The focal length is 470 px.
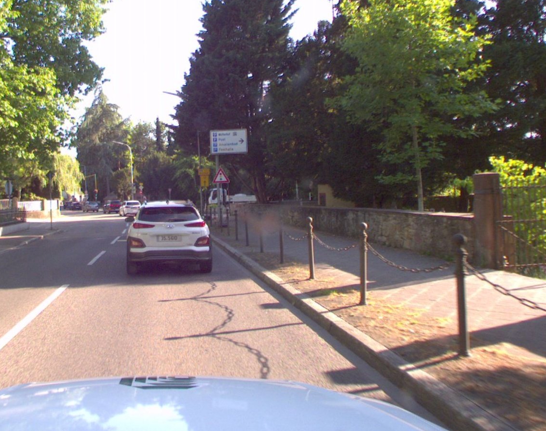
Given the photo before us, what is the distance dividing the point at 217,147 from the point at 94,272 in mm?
14979

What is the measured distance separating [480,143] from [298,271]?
19433 millimetres

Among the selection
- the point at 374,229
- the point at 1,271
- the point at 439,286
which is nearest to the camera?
the point at 439,286

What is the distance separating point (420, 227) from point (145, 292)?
631 centimetres

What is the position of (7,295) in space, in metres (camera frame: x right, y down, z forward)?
(-4.46, 1.37, 7.09)

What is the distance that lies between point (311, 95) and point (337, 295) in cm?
1875

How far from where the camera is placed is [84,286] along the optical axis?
797 cm

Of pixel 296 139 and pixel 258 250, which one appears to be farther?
pixel 296 139

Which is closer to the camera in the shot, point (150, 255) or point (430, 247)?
point (150, 255)

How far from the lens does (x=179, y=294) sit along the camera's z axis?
739 centimetres

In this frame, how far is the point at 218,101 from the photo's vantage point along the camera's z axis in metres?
27.4

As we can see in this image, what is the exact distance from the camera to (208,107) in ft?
92.3

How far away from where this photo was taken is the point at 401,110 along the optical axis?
663 inches

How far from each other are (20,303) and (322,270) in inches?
217

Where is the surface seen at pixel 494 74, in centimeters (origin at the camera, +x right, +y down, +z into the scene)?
(797, -535, 2037)

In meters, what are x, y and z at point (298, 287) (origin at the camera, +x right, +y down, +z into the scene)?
(0.31, 1.11, 7.75)

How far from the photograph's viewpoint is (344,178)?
21.8 meters

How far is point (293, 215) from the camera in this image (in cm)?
2139

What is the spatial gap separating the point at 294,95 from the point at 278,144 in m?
3.91

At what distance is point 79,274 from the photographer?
9.32m

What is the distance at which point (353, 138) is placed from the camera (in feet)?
69.1

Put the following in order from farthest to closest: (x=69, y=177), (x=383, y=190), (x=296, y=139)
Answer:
(x=69, y=177) → (x=296, y=139) → (x=383, y=190)
